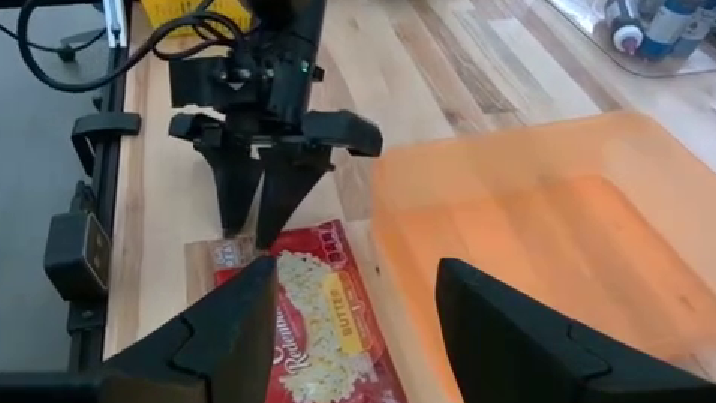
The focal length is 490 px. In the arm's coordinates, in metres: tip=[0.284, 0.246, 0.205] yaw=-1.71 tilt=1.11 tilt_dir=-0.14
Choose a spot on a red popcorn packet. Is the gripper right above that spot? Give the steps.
Red popcorn packet: at (334, 391)
Going straight down, the gripper lands: below the image
Error right in the image ≈ 0.006 m
Error up in the image ≈ 0.053 m
Image right, in the arm's axes = (cos(yaw), sin(yaw)) = (cos(-1.71), sin(-1.71)) = (-0.139, -0.990)
Image up, in the arm's axes = (-sin(yaw), cos(yaw)) = (0.990, -0.139)
Move = error right × image right + error up × image up = 0.006 × (-0.139, -0.990) + 0.053 × (0.990, -0.139) = (0.052, -0.013) m
Target = tip + move = (0.284, 0.246) + (0.052, -0.013) = (0.336, 0.233) m
Length of the move = √(0.052² + (-0.013)²) = 0.054 m
Lined up (within 0.02 m)? 0.054 ≥ 0.02, so no
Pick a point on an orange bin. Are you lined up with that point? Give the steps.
Orange bin: at (577, 205)
Going straight down, the gripper lands: below the image
Error right in the image ≈ 0.226 m
Error up in the image ≈ 0.225 m
Image right, in the arm's axes = (cos(yaw), sin(yaw)) = (cos(-1.71), sin(-1.71)) = (-0.139, -0.990)
Image up, in the arm's axes = (-sin(yaw), cos(yaw)) = (0.990, -0.139)
Move = error right × image right + error up × image up = 0.226 × (-0.139, -0.990) + 0.225 × (0.990, -0.139) = (0.191, -0.255) m
Target = tip + move = (0.284, 0.246) + (0.191, -0.255) = (0.475, -0.009) m
Length of the move = √(0.191² + (-0.255)²) = 0.319 m
Lined up (within 0.02 m)? 0.319 ≥ 0.02, so no
